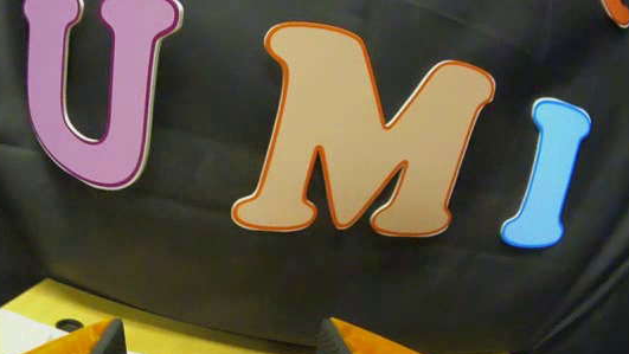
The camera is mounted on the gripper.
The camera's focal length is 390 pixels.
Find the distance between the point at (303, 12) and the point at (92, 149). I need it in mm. ~346 mm
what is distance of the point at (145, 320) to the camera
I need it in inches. ~25 in
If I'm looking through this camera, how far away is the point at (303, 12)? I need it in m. ~0.43 m
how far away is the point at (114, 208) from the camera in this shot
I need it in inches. ~20 in
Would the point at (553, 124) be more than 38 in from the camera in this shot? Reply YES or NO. NO
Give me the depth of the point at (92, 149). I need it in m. ~0.44 m
